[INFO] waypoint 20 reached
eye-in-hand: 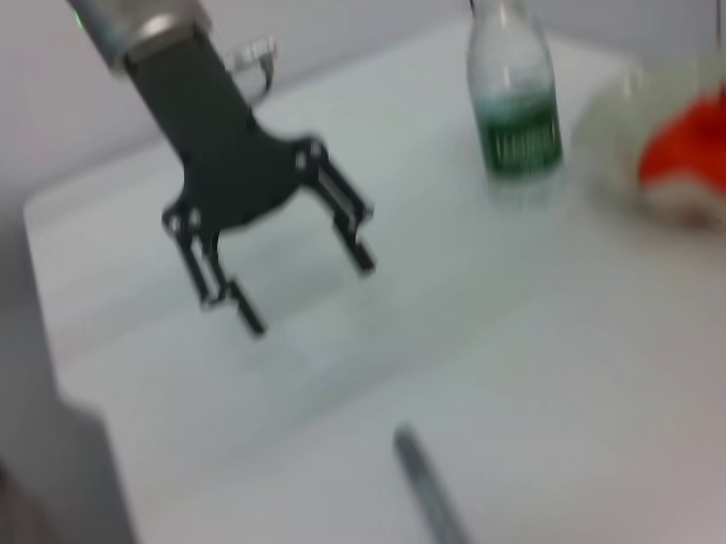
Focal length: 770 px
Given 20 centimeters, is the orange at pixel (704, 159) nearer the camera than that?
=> no
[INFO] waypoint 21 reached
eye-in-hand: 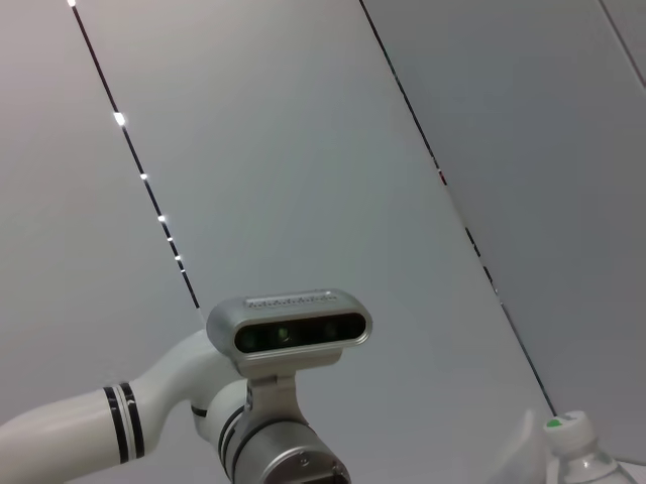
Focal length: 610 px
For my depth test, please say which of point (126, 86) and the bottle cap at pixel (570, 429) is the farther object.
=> point (126, 86)
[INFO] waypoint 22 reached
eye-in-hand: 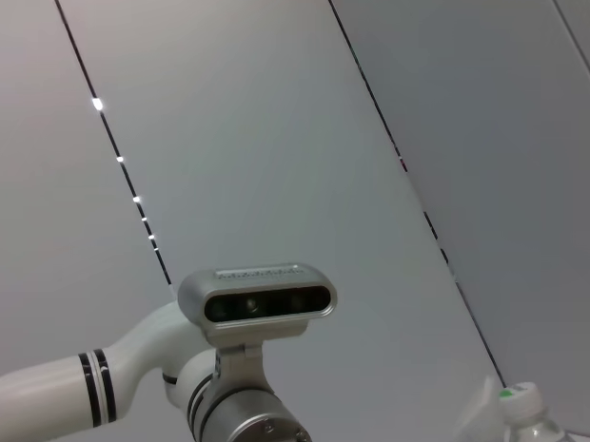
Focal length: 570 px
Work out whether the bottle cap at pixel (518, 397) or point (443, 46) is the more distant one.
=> point (443, 46)
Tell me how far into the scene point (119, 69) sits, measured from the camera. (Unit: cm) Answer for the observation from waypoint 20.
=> 41.2 centimeters
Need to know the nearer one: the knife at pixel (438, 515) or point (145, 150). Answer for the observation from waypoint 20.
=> the knife at pixel (438, 515)
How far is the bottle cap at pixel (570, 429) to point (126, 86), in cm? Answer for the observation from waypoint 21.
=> 72.3 centimeters
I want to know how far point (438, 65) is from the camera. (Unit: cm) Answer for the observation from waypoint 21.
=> 81.1 centimeters
